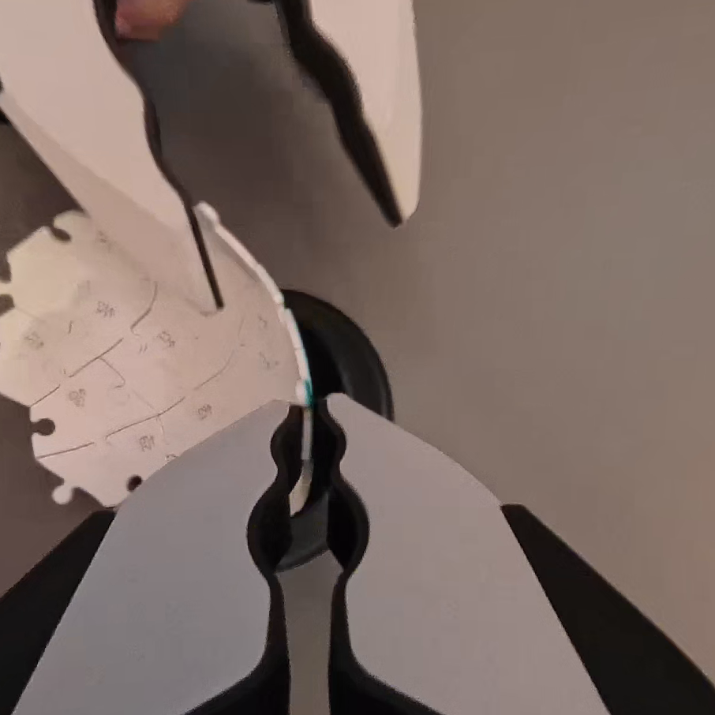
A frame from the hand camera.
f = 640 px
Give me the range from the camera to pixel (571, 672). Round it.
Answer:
0.07m.
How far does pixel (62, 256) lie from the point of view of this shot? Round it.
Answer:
0.18m.
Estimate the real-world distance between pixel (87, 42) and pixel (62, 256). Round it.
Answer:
0.07m.
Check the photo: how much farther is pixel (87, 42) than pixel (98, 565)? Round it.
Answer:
0.04m.
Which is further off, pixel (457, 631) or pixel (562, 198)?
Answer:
Pixel (562, 198).
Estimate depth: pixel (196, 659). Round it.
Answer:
0.07m.
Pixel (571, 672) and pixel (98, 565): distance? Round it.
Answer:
0.06m.
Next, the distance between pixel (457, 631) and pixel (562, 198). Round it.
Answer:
0.15m.
